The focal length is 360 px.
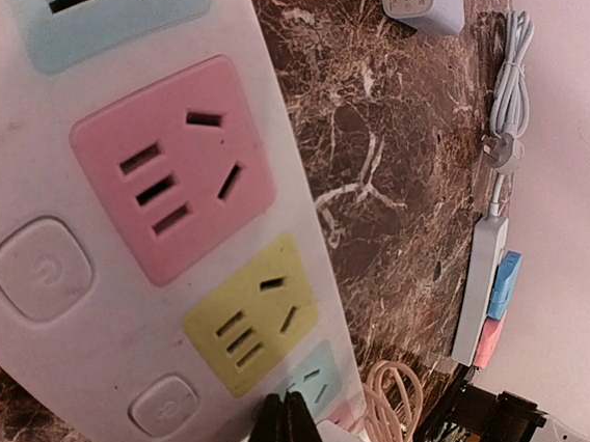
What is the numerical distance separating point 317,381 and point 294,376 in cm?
1.4

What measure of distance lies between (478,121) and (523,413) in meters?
0.366

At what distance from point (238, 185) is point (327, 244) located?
0.082 m

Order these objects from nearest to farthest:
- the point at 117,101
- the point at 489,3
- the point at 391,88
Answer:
the point at 117,101 < the point at 391,88 < the point at 489,3

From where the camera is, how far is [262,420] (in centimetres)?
7.5

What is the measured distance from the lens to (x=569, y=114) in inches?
15.84

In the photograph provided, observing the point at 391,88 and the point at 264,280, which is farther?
the point at 391,88

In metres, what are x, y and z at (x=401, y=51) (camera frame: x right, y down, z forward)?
(0.055, -0.086, 0.162)

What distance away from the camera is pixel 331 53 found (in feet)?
0.414

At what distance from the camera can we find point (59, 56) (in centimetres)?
4.0

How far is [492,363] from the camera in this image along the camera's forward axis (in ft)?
2.049

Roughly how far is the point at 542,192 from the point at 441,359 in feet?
1.072

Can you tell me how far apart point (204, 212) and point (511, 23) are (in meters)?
0.404

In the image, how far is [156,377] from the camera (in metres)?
0.065

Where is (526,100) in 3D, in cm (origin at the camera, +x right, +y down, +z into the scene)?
(23.9, -12.2, 29.9)

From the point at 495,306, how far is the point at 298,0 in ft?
1.106

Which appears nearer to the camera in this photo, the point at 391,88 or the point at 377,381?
the point at 391,88

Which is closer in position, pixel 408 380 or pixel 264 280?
pixel 264 280

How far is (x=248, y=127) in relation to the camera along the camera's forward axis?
0.227ft

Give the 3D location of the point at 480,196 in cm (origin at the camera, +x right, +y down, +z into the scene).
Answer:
(18.0, -2.3, 31.4)

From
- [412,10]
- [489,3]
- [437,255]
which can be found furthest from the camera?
[489,3]

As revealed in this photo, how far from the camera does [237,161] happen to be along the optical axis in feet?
0.227

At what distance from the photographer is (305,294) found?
94 mm
